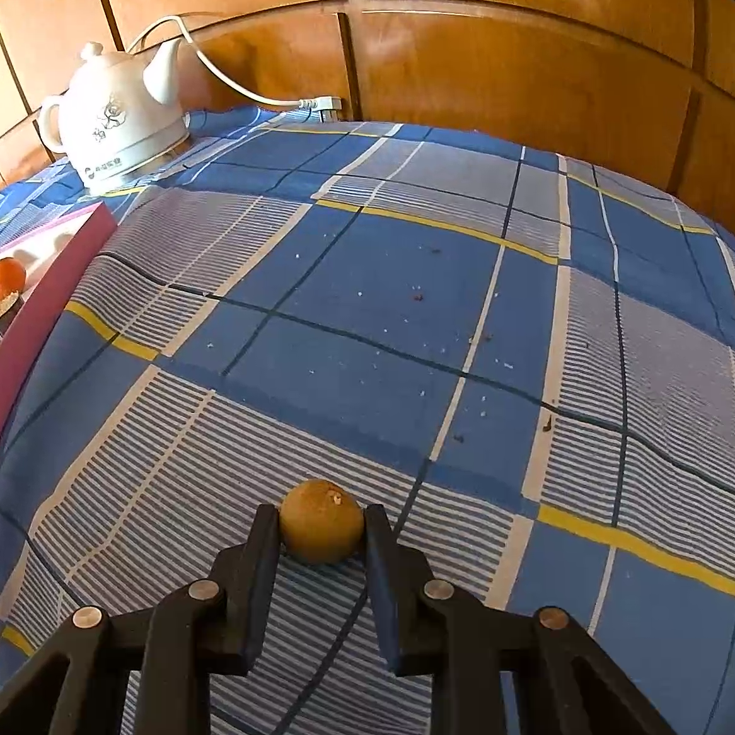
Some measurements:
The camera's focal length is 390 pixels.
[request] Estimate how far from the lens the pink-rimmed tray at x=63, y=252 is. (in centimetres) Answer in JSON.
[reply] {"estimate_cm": 20.5}
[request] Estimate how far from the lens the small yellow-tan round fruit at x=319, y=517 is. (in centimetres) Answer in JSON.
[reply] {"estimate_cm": 11.0}
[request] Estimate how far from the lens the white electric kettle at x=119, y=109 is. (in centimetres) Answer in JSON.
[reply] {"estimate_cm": 27.3}
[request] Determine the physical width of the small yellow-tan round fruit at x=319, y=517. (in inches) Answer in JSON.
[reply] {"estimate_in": 1.0}
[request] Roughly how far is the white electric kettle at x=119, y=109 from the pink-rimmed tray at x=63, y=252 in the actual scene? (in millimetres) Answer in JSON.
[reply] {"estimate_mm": 222}
